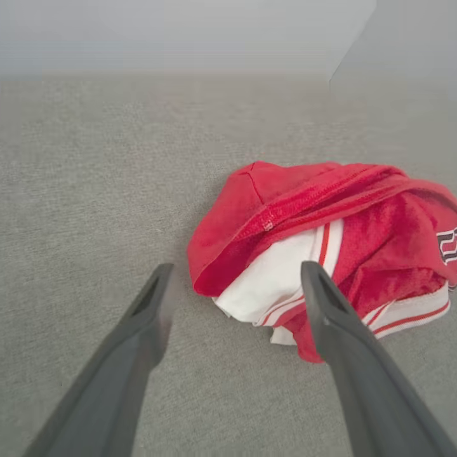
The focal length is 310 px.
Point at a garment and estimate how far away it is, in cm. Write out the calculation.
Position in the image: (356, 218)
Opposite edges: (224, 185), (443, 314)
Size in the image = sqrt((443 - 224)**2 + (314 - 185)**2) = 254 px
Physical size ~ 17.7 cm
Distance = focal length * physical size / size in the image = 310 * 17.7 / 254 = 21.6 cm
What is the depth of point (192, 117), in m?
0.320
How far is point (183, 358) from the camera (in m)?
0.215
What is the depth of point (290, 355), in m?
0.239
